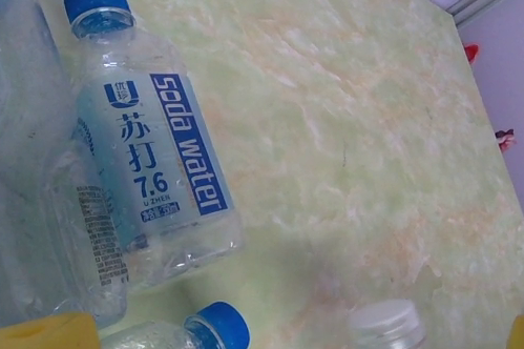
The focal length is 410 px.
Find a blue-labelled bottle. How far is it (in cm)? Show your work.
Position in the image: (142, 127)
Opposite edges: (88, 143), (199, 106)
Size in the image = sqrt((199 - 88)**2 + (143 - 106)**2) = 117 px
Real size ~ 5.7 cm
Distance = focal length * real size / size in the image = 410 * 5.7 / 117 = 20.0 cm
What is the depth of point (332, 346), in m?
0.286
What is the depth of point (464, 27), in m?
0.749
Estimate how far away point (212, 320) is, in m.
0.199
